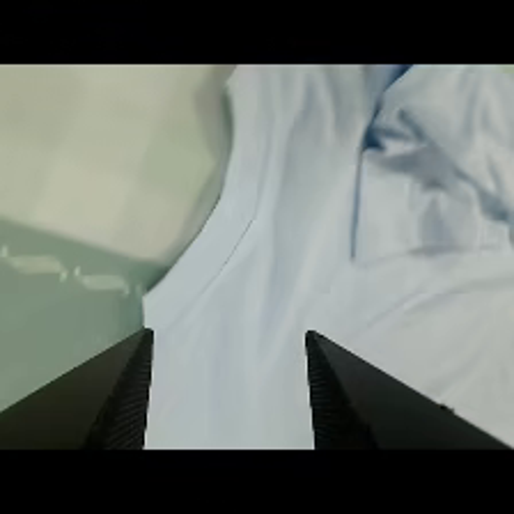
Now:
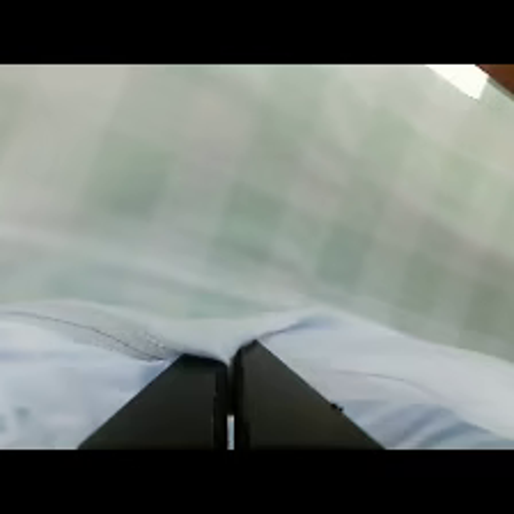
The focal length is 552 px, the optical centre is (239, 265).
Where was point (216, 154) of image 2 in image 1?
out of view
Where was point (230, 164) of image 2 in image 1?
out of view
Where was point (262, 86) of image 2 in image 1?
out of view
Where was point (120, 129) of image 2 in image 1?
out of view
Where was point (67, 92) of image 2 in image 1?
out of view
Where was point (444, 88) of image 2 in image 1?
out of view
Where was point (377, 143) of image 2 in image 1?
out of view
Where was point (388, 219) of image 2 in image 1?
out of view
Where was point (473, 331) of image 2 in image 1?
out of view
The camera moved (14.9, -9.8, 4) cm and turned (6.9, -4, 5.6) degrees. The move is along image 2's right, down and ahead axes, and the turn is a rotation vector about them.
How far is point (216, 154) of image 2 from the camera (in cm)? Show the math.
In image 1: out of view, so can't triangulate
Estimated depth: about 31.3 cm
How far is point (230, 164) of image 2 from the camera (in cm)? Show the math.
In image 1: out of view, so can't triangulate
Estimated depth: about 31.8 cm
